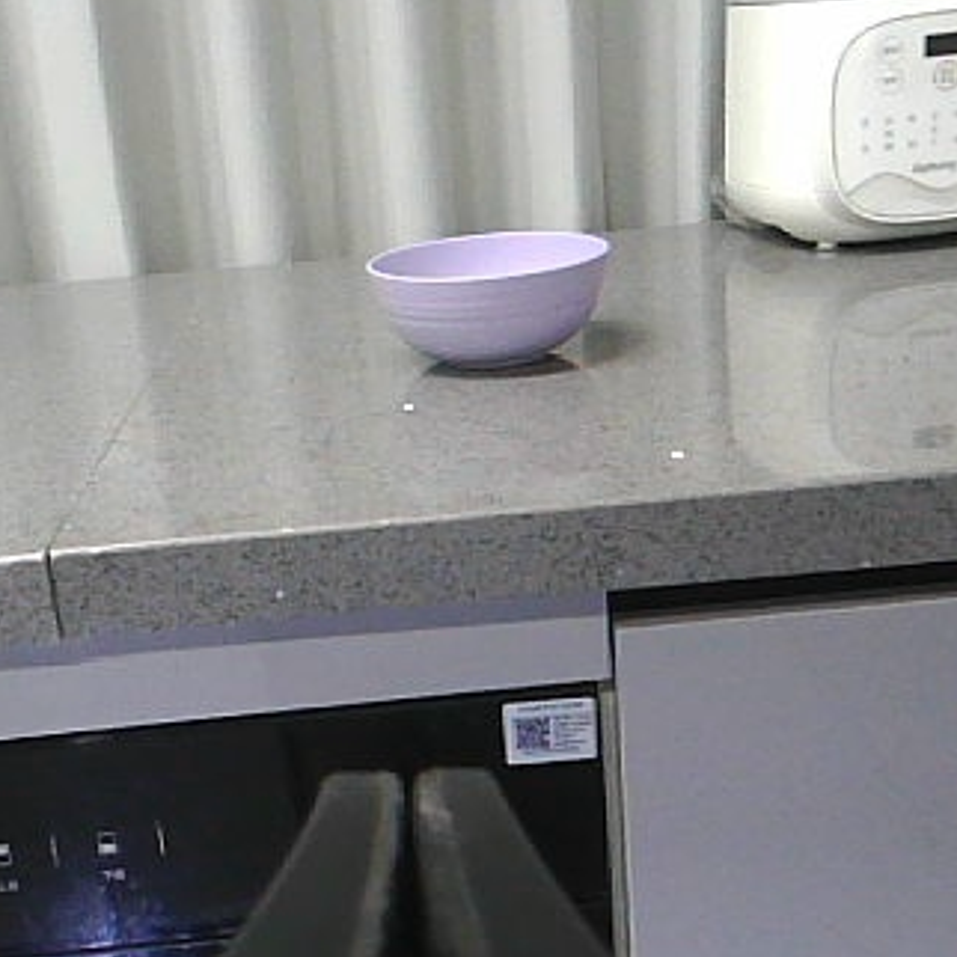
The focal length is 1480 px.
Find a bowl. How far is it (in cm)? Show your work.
Location: (494, 298)
Opposite edges: (378, 300), (595, 300)
Size in the image = 595 - 378 = 217 px
Actual size ≈ 11.6 cm
Distance = focal length · actual size / size in the image = 1480 · 11.6 / 217 = 79.1 cm
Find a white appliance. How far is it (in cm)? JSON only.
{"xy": [893, 99], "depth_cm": 96.8}
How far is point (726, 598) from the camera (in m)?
0.635
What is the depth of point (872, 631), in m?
0.634
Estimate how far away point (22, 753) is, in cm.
65.1
